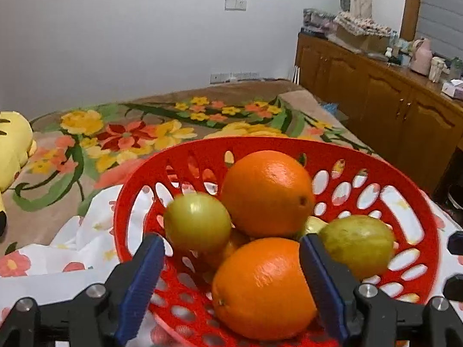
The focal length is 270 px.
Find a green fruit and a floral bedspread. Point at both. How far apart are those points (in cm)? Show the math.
Green fruit: at (197, 222), depth ~ 18.4 cm
Floral bedspread: at (150, 129), depth ~ 99.2 cm
Difference across the image ~ 35.6 cm
Depth difference = 99.2 - 18.4 = 80.8 cm
Total distance = sqrt(difference across the image**2 + depth difference**2) = sqrt(35.6**2 + 80.8**2) = 88.3 cm
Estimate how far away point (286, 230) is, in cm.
19.8
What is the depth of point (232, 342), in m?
0.15
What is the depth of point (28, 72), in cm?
140.0
